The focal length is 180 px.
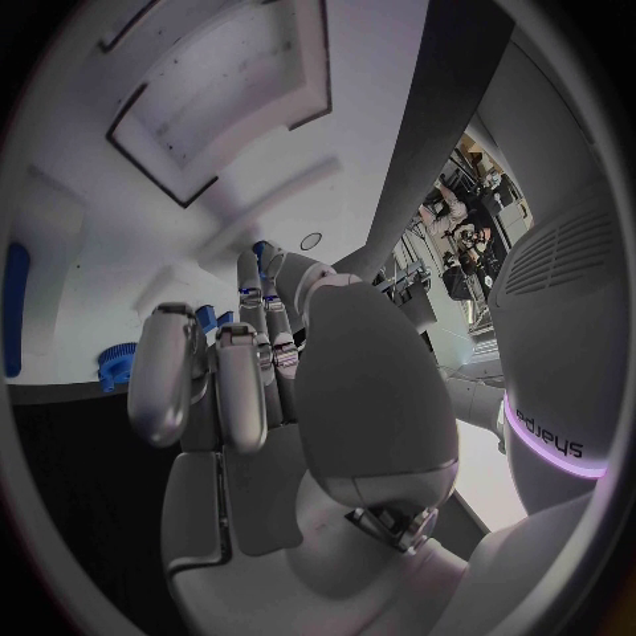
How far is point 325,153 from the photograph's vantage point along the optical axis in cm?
8.8

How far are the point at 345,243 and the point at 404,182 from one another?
91mm

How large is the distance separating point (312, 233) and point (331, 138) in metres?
0.07

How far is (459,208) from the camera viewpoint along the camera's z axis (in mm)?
1670

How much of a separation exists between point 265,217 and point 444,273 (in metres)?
3.32

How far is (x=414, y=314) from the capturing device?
1313 mm

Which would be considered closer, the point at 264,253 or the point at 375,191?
the point at 264,253

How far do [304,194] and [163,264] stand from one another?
0.10m

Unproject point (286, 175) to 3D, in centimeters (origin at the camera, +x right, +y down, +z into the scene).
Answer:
(-1.5, -6.5, 9.0)

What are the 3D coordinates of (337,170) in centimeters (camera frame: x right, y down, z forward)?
(1.6, -7.8, 10.3)

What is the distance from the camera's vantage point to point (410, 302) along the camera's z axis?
4.395 feet

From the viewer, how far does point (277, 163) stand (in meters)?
0.08

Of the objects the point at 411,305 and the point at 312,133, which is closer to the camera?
the point at 312,133

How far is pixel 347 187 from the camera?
0.404 ft

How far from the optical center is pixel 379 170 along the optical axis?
12.2cm

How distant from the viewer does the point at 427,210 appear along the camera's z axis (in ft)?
6.85

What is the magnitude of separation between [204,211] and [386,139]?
123mm

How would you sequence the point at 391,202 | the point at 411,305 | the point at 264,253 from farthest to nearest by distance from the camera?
the point at 411,305
the point at 391,202
the point at 264,253

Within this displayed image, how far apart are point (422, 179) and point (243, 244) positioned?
204 millimetres

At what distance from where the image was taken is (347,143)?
8.8cm

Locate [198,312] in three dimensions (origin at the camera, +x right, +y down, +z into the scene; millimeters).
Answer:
(-108, -4, 148)

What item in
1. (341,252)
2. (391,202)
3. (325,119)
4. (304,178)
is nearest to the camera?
(325,119)

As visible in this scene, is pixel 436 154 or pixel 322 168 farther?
pixel 436 154
